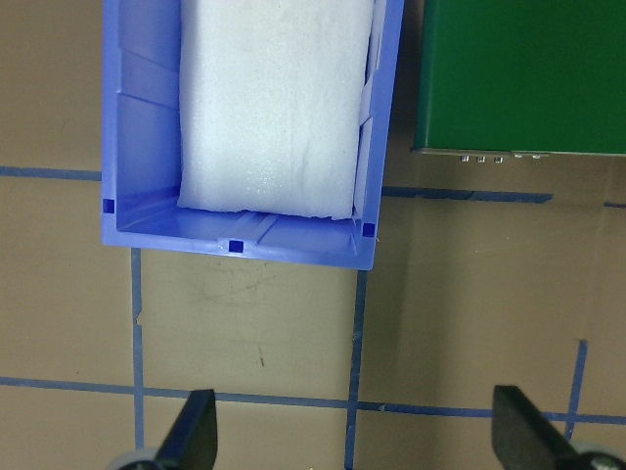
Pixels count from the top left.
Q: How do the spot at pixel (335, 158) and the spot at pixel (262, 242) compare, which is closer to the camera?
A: spot at pixel (262, 242)
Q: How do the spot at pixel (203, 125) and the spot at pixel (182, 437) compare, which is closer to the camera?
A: spot at pixel (182, 437)
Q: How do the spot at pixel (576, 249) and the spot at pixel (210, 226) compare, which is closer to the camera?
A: spot at pixel (210, 226)
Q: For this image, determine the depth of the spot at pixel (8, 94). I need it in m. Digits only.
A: 0.452
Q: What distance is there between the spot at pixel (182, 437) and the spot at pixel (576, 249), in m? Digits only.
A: 0.459
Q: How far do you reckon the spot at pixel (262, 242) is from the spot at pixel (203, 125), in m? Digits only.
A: 0.145
